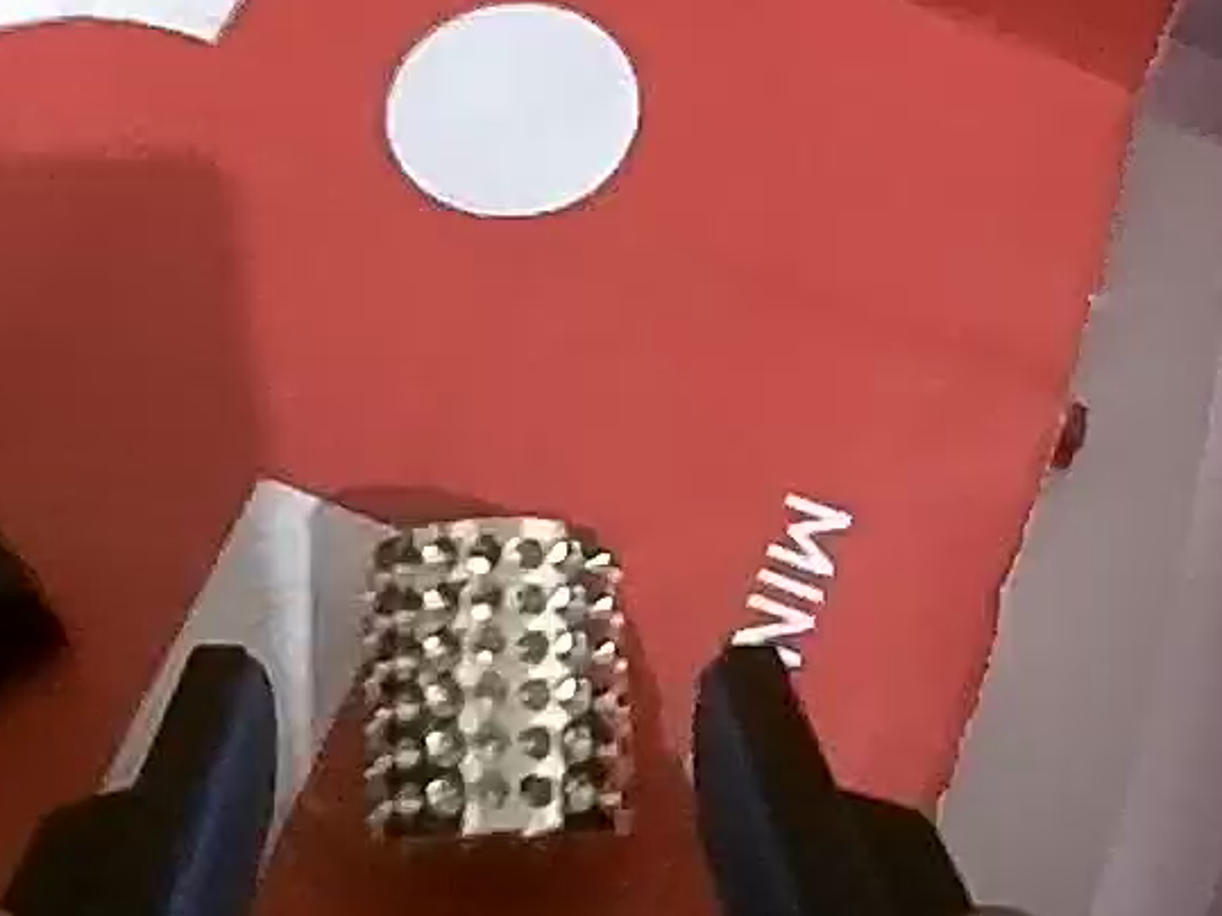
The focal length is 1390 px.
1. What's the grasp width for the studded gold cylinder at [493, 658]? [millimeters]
24 millimeters
